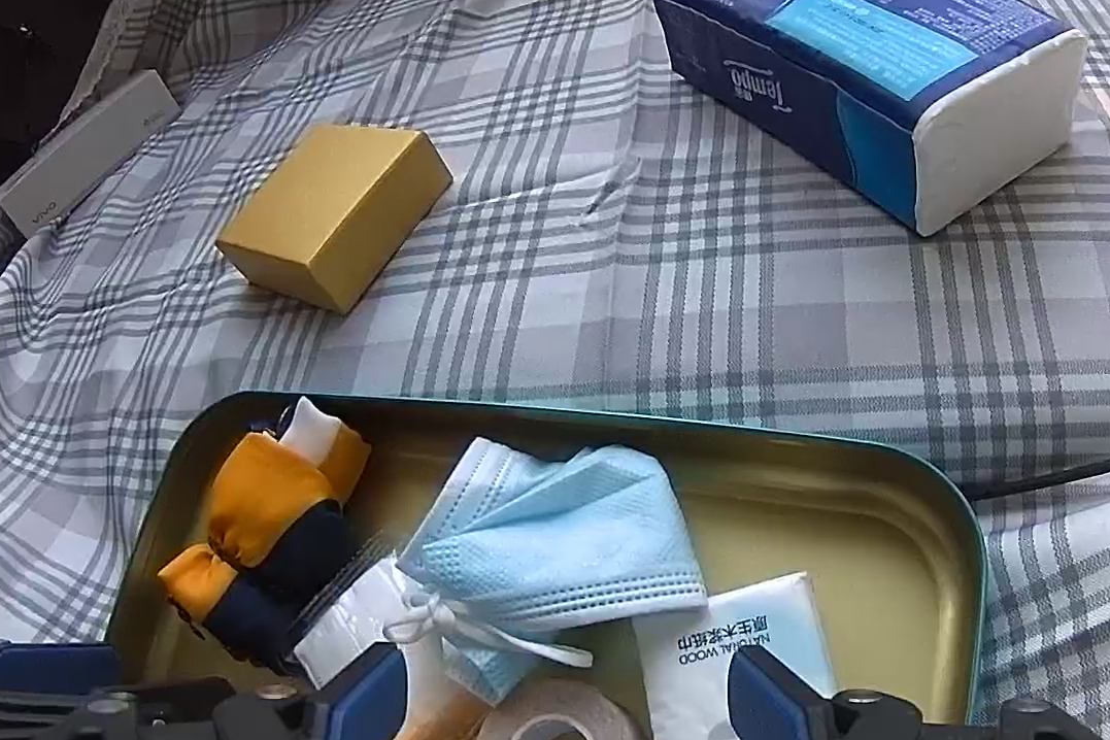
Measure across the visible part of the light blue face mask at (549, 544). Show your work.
Real span ≈ 7.8 cm
Endpoints: (424, 595), (674, 495)
Apparent span = √((674 − 424)² + (595 − 495)²) = 269 px
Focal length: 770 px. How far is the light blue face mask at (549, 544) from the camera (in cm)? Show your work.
Distance = focal length × real span ÷ apparent span = 770 × 7.8 ÷ 269 = 22.3 cm
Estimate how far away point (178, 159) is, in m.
0.497
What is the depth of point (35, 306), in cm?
46.8
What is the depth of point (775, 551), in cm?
23.1
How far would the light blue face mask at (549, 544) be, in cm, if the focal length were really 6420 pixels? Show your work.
Distance = focal length × real span ÷ apparent span = 6420 × 7.8 ÷ 269 = 186.2 cm
